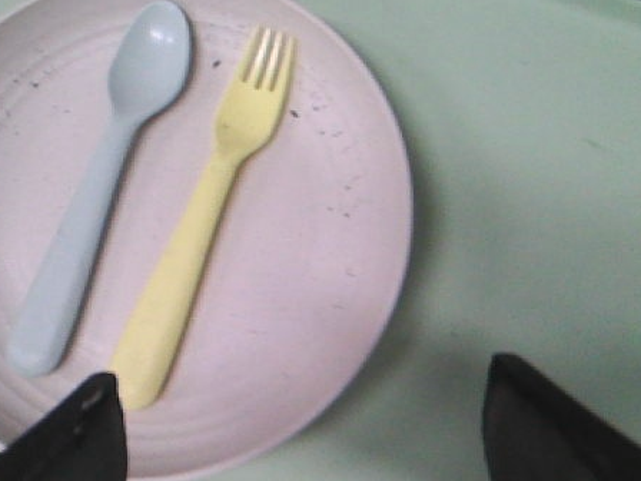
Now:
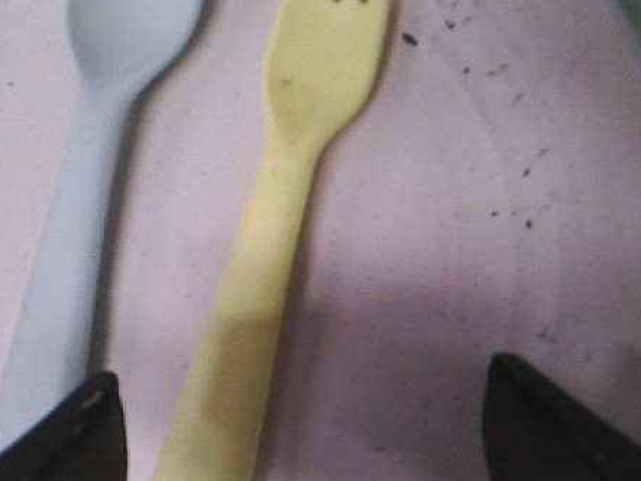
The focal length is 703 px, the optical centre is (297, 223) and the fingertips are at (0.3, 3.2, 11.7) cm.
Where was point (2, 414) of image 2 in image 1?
[31, 299]
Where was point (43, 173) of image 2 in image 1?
[78, 162]
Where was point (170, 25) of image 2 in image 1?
[166, 88]
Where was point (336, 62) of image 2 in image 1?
[253, 119]
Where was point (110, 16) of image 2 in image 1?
[133, 80]
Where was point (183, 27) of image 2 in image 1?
[173, 91]
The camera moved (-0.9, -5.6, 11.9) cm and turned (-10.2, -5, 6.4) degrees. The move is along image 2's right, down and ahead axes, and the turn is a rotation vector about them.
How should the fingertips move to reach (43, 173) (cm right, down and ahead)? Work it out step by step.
Match in image 1: (78, 162)
Lens distortion: small
Without the rotation = (78, 162) rotated by (10.2, 5, -6.4) degrees = (126, 58)
Disparity in y = 58 − 173 = -115 px
Pixels from centre = 58 − 223 = -165 px
Depth = (focal length × move down − pixels from centre × move ahead) ÷ disparity = (703 × (-5.6) − (-165) × 11.9) ÷ (-115) = (-3936.8 − (-1963.5)) ÷ (-115) = -1973.3 ÷ (-115) = 17.2 cm
Right of the camera = (x − centre x) × depth ÷ focal length = (43 − 297) × 17.2 ÷ 703 = -6.2 cm
Down from the camera = (y − centre y) × depth ÷ focal length = (173 − 223) × 17.2 ÷ 703 = -1.2 cm
From the fingertips = (right, down, depth) − fingertips = (-6.2, -1.2, 17.2) − (0.3, 3.2, 11.7) = (-6.5, -4.4, 5.5) cm
Would the fingertips close on that exact spot? no
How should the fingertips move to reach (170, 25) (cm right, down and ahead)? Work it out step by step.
Match in image 1: (166, 88)
Lens distortion: small
Without the rotation = (166, 88) rotated by (10.2, 5, -6.4) degrees = (202, -32)
Disparity in y = -32 − 25 = -57 px
Pixels from centre = -32 − 223 = -255 px
Depth = (focal length × move down − pixels from centre × move ahead) ÷ disparity = (703 × (-5.6) − (-255) × 11.9) ÷ (-57) = (-3936.8 − (-3034.5)) ÷ (-57) = -902.3 ÷ (-57) = 15.8 cm
Right of the camera = (x − centre x) × depth ÷ focal length = (170 − 297) × 15.8 ÷ 703 = -2.9 cm
Down from the camera = (y − centre y) × depth ÷ focal length = (25 − 223) × 15.8 ÷ 703 = -4.5 cm
From the fingertips = (right, down, depth) − fingertips = (-2.9, -4.5, 15.8) − (0.3, 3.2, 11.7) = (-3.2, -7.7, 4.1) cm
Would the fingertips close on that exact spot? no
